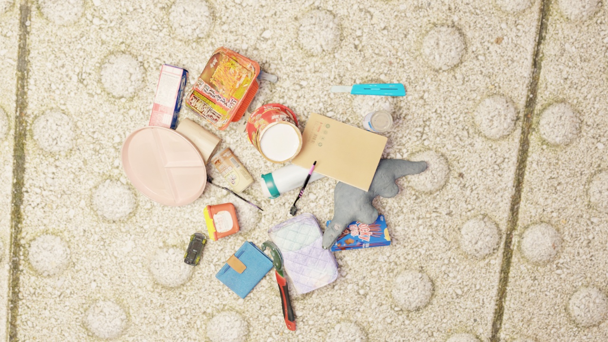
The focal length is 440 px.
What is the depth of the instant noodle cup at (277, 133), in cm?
108.2
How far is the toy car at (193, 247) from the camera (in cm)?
116.2
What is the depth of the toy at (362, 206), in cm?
112.4
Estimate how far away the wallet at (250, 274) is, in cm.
117.1
